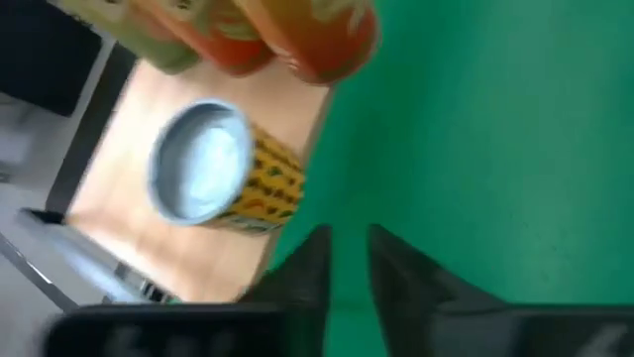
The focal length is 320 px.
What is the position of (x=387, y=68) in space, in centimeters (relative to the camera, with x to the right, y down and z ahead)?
(7.5, -12.4, 35.3)

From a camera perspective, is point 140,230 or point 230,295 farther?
point 140,230

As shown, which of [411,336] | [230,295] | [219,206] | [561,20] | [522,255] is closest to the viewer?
[411,336]

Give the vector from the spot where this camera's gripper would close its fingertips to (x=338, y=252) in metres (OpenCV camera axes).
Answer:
(0.008, 0.051, 0.210)

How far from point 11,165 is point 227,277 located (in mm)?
2899

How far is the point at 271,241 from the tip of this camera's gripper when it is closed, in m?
0.096

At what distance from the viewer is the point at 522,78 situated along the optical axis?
0.966 feet

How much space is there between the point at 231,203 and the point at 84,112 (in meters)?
2.418

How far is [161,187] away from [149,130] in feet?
0.423

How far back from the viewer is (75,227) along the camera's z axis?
266 mm

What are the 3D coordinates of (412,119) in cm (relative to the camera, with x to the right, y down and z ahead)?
(9.4, -6.3, 32.5)

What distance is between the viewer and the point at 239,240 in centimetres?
19.9

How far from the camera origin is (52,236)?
0.220 meters

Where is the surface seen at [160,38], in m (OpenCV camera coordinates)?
(-0.114, -0.103, 0.228)

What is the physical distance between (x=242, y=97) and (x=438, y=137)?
189 mm

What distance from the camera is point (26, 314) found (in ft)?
5.826

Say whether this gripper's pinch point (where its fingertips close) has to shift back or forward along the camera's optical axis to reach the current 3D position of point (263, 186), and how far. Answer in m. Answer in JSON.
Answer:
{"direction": "forward", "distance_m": 0.037}

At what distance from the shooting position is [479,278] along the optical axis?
26.7cm

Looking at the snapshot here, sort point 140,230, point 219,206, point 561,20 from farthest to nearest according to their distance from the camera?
point 561,20
point 140,230
point 219,206

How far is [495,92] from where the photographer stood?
301mm

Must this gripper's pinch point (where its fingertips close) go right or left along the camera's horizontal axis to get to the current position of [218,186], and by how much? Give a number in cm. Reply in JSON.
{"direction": "left", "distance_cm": 5.5}

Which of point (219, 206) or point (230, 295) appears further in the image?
point (230, 295)

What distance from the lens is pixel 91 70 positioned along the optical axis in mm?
2090

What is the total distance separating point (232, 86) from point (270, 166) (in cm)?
11.3

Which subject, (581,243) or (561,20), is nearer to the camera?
(581,243)

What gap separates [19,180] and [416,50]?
2761mm

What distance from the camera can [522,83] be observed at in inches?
11.56
